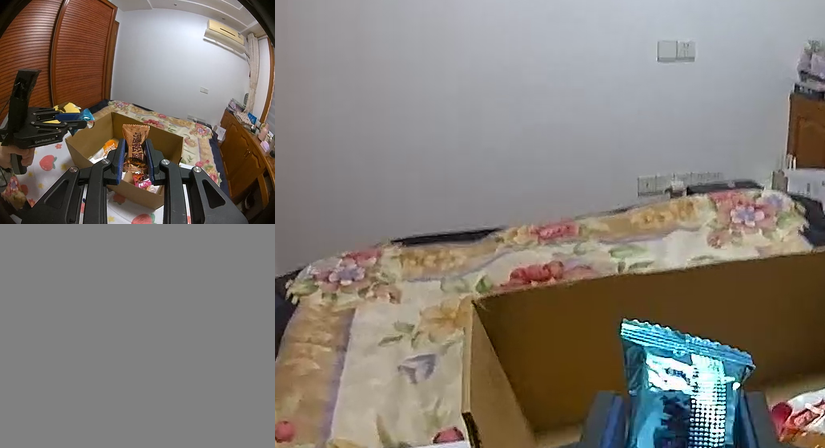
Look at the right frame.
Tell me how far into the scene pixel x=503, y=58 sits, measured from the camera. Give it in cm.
~188.3 centimeters
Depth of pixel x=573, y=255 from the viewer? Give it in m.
~1.210 meters
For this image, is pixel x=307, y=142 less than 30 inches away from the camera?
no
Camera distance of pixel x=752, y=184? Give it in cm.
~222.0 centimeters
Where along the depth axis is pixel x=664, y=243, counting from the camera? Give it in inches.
~48.0 inches
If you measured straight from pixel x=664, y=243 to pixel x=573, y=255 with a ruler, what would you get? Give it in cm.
~22.9 centimeters
